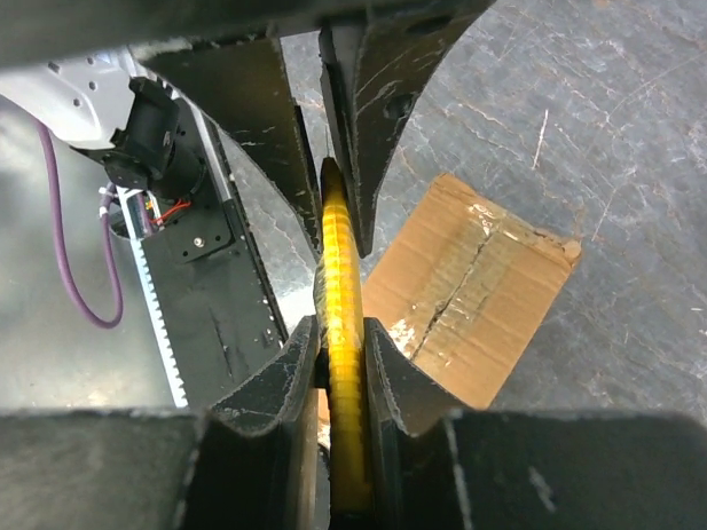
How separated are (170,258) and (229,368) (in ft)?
0.47

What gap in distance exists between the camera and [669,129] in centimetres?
43.0

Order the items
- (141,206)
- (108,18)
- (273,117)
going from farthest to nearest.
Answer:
(141,206)
(273,117)
(108,18)

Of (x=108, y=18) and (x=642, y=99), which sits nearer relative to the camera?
(x=108, y=18)

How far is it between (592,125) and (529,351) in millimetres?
234

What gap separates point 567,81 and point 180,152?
40.4cm

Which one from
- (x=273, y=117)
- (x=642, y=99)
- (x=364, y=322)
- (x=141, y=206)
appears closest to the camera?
(x=273, y=117)

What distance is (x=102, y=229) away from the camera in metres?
0.51

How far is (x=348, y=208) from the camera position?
0.486 ft

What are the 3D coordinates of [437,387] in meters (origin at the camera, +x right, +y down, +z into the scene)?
(0.016, 0.024, 0.088)

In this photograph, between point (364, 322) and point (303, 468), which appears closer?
point (303, 468)

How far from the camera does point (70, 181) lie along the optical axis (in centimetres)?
54.2

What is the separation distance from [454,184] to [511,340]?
0.11 m

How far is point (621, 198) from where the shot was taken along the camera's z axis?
1.393ft

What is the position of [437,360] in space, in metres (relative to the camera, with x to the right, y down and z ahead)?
(0.054, 0.062, 0.292)

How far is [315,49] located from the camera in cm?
51.9

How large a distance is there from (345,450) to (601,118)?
0.47m

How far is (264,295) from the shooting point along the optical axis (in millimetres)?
466

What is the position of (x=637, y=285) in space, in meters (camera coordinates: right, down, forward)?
(0.258, 0.019, 0.406)

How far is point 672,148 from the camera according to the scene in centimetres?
42.6

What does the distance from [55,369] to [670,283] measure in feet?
2.07

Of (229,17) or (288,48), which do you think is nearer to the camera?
(229,17)

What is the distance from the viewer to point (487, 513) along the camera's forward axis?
0.100ft
